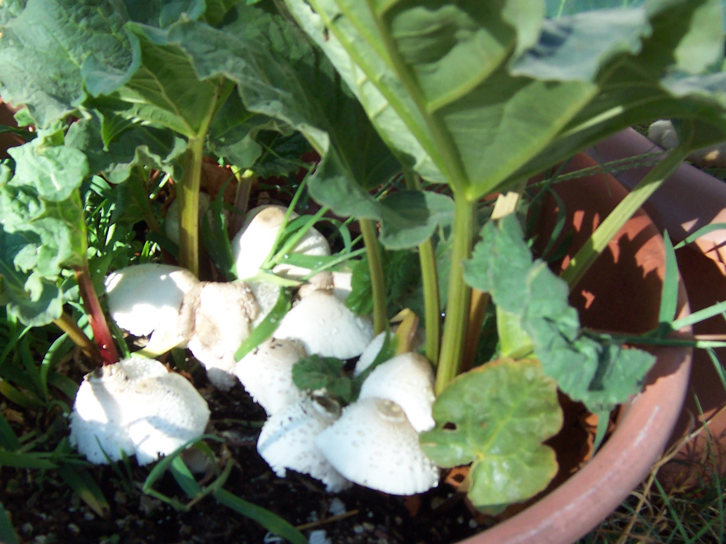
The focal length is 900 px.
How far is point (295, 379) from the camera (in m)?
0.490
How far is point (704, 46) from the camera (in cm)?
30.5
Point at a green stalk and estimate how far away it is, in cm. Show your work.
Position in the image: (456, 292)
Opposite edges: (439, 393), (466, 197)
Size in pixels = √((466 - 439)² + (393 - 197)²) = 198 px
True size ≈ 9.6 cm
Depth = focal length × true size / size in pixels = 900 × 9.6 / 198 = 43.6 cm
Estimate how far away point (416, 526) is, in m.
0.484
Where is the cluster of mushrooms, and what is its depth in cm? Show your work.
Position in the image: (265, 373)
Opposite edges: (114, 320), (431, 416)
Size in pixels = √((431 - 114)² + (416 - 320)²) = 331 px
True size ≈ 18.2 cm
Depth = focal length × true size / size in pixels = 900 × 18.2 / 331 = 49.5 cm
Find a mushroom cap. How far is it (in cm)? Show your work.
Position in the image: (135, 411)
Opposite edges: (70, 420), (207, 404)
Size in pixels = √((207 - 70)² + (420 - 404)²) = 138 px
True size ≈ 7.5 cm
Depth = focal length × true size / size in pixels = 900 × 7.5 / 138 = 48.9 cm
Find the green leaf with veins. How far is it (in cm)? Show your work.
Position in the image: (553, 320)
Opposite edges: (481, 231), (625, 400)
Size in pixels = √((625 - 481)² + (400 - 231)²) = 222 px
True size ≈ 9.5 cm
Depth = focal length × true size / size in pixels = 900 × 9.5 / 222 = 38.5 cm
